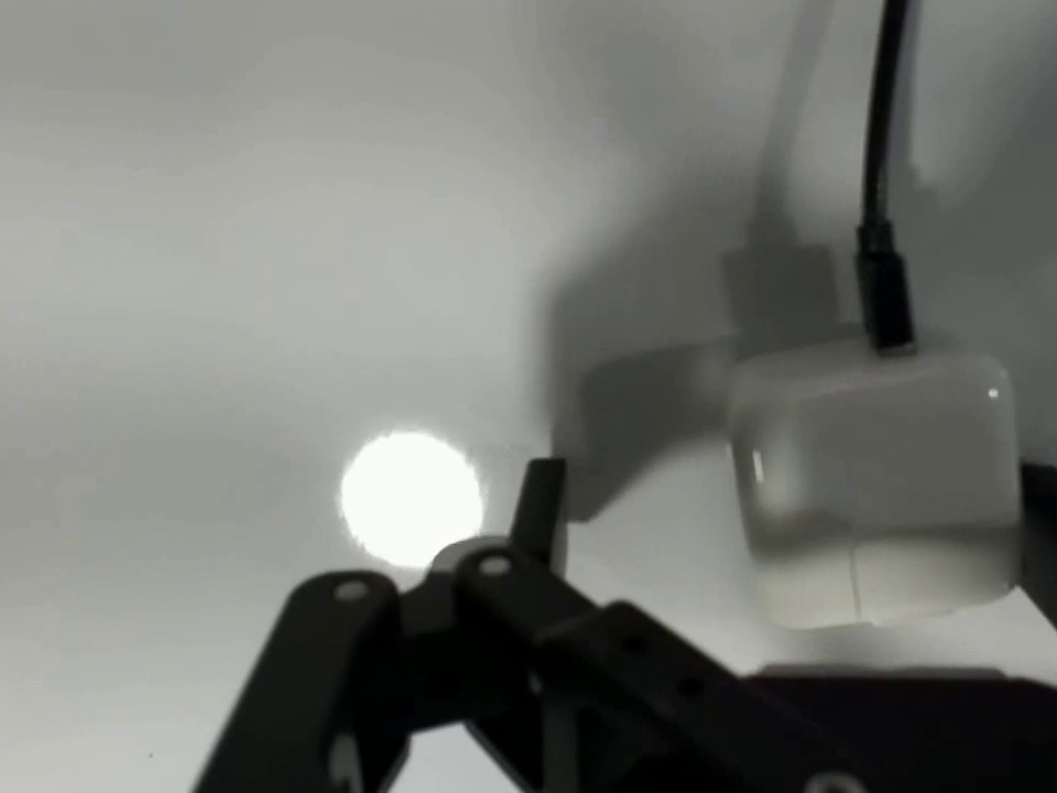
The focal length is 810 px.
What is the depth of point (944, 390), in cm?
12.9
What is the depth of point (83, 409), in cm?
16.9
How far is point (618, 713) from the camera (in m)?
0.09
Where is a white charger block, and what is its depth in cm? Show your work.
Location: (874, 442)
Endpoints: (861, 340), (896, 620)
Apparent size = √((896 - 861)² + (620 - 340)²) = 282 px
True size ≈ 4.9 cm
Depth = focal length × true size / apparent size = 810 × 4.9 / 282 = 14.1 cm
